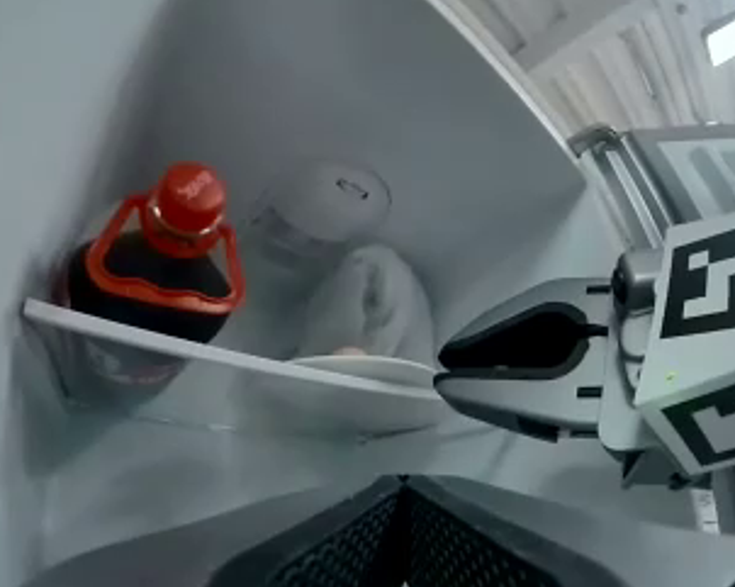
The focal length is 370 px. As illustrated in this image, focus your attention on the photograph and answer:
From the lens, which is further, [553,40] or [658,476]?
[553,40]

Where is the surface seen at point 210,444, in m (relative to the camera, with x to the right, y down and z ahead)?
(-0.190, 0.179, 0.411)

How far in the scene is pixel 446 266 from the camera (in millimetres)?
482

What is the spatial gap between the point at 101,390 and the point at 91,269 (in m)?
0.229

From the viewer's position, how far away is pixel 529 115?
0.971 ft

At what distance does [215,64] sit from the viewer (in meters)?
0.252

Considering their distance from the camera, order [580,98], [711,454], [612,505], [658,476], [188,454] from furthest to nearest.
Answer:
[580,98], [188,454], [612,505], [658,476], [711,454]

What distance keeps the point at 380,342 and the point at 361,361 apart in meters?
0.173

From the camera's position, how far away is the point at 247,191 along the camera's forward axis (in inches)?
14.73

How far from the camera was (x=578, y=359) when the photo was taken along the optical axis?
0.162 metres

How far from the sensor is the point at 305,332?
0.465 meters

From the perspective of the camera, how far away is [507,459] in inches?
14.05

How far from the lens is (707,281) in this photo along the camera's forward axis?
0.342ft

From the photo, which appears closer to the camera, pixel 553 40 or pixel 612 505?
pixel 612 505

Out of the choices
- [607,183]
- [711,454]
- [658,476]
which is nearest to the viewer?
[711,454]

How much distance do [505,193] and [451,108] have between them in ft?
0.423

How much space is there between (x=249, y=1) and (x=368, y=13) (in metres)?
0.084

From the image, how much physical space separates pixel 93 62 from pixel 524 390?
0.805ft

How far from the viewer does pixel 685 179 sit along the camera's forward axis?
28.4 cm

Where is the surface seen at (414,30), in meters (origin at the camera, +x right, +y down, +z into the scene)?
(0.031, -0.194, 0.235)

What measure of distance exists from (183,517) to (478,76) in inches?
20.70

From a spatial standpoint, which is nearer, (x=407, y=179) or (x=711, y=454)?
(x=711, y=454)

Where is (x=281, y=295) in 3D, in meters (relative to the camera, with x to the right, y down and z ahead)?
(-0.119, 0.003, 0.504)
